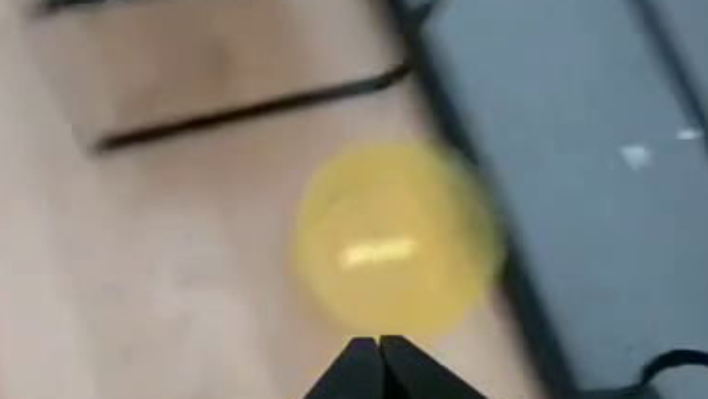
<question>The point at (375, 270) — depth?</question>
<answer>around 14.8 in</answer>
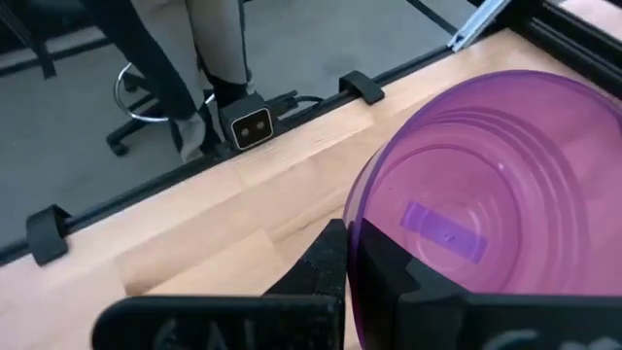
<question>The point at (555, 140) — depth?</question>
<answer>around 4.8 in</answer>
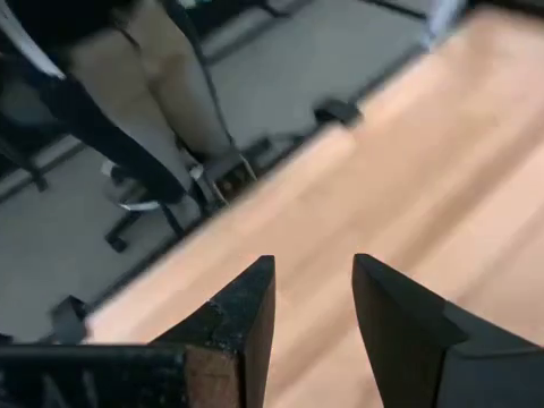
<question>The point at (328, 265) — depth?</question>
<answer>around 13.3 in</answer>
